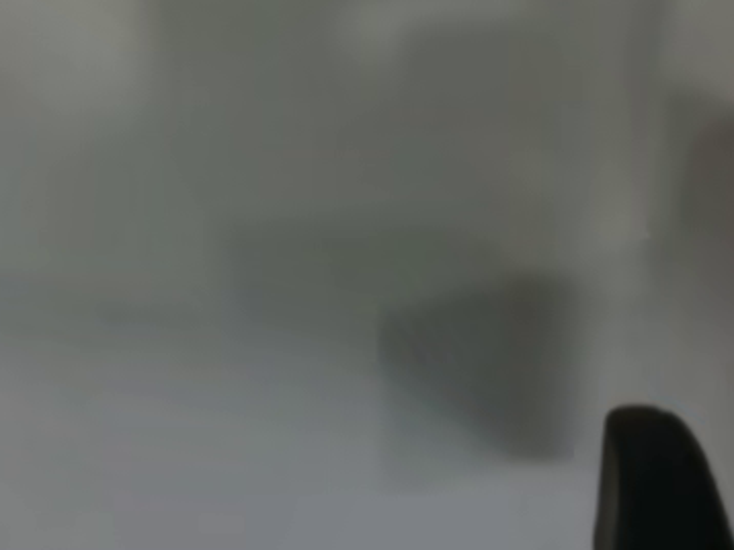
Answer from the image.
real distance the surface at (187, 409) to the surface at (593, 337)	4.7 cm
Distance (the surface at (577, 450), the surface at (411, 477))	2.0 cm
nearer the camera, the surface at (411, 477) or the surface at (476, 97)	the surface at (476, 97)
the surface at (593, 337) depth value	14.4 cm
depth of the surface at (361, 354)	14.3 cm
